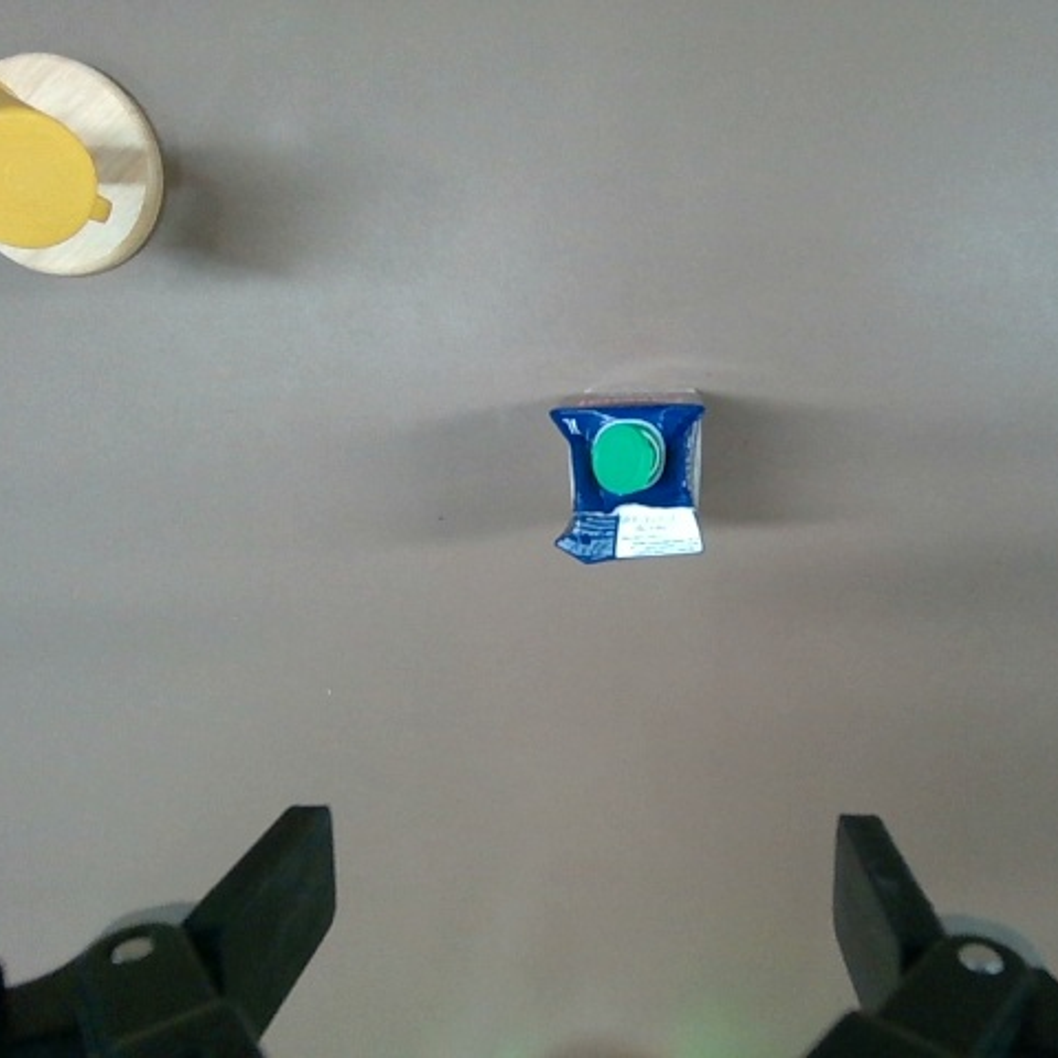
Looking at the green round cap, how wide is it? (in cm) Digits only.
3.2
